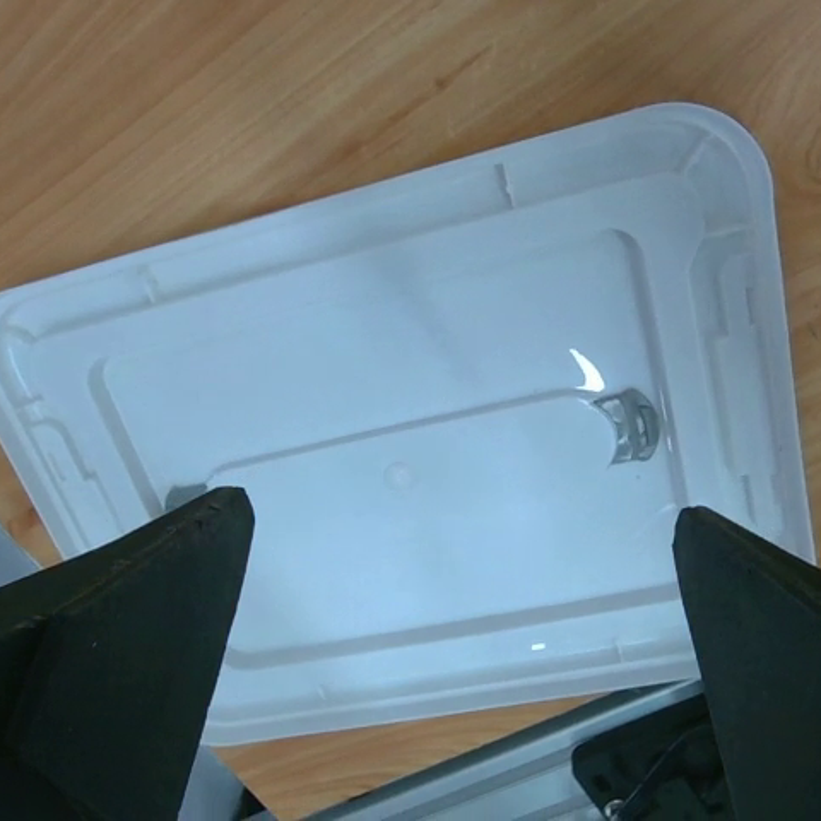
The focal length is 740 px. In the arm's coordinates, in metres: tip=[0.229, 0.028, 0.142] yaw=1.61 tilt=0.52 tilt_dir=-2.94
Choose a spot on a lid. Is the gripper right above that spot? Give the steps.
Lid: pixel (462, 354)
Going straight down, the gripper lands at: (499, 345)
Error right in the picture ≈ -0.014 m
Error up in the picture ≈ -0.004 m
Picture right, in the arm's axes = (cos(yaw), sin(yaw)) = (cos(1.61), sin(1.61)) = (-0.039, 0.999)
Picture up, in the arm's axes = (-sin(yaw), cos(yaw)) = (-0.999, -0.039)
Move = error right × picture right + error up × picture up = -0.014 × (-0.039, 0.999) + (-0.004) × (-0.999, -0.039) = (0.005, -0.014) m
Target = tip + move = (0.229, 0.028) + (0.005, -0.014) = (0.234, 0.014) m
Distance to move = √(0.005² + (-0.014)²) = 0.015 m
Lined up (within 0.02 m)? 0.015 < 0.02, so yes
